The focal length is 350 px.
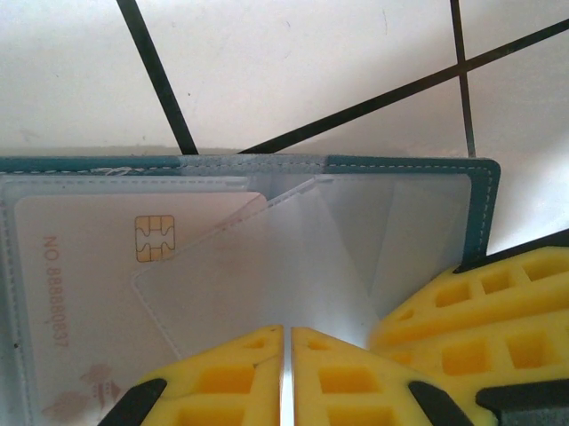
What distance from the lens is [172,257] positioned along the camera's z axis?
86 mm

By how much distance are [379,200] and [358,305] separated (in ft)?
0.108

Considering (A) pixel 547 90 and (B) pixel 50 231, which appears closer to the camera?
(B) pixel 50 231

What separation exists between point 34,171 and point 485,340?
0.105 metres

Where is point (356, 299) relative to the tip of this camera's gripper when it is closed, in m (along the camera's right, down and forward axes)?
(0.021, -0.008, 0.014)

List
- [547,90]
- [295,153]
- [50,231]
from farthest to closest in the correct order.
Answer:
1. [547,90]
2. [295,153]
3. [50,231]

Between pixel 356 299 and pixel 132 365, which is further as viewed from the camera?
pixel 356 299

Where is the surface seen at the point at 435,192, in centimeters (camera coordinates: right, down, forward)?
(4.8, -0.7, 11.1)

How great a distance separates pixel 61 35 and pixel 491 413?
0.114 metres

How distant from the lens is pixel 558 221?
17.2 cm

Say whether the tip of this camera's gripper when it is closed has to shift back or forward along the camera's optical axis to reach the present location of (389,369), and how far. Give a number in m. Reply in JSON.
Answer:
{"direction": "back", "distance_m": 0.027}

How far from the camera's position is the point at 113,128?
84mm

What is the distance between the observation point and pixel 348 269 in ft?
0.345

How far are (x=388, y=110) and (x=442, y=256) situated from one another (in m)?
0.051

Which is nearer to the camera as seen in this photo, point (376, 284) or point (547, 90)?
point (376, 284)

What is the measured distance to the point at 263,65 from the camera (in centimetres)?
9.5

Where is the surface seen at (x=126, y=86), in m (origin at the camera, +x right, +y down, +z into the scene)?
(-0.037, -0.031, 0.083)

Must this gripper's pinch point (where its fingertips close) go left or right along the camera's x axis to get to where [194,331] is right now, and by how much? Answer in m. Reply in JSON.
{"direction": "left", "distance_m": 0.025}

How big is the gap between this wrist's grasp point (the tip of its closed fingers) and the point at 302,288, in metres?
0.015

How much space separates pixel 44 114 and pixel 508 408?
0.359 ft

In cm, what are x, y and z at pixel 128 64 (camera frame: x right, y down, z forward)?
(-3.6, -3.6, 8.2)

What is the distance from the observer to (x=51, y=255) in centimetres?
7.6

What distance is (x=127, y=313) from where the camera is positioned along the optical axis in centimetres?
8.4

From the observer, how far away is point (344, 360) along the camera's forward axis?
0.071 meters

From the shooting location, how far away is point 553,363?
0.066 meters

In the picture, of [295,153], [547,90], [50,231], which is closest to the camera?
[50,231]

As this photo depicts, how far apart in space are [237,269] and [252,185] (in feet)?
0.074
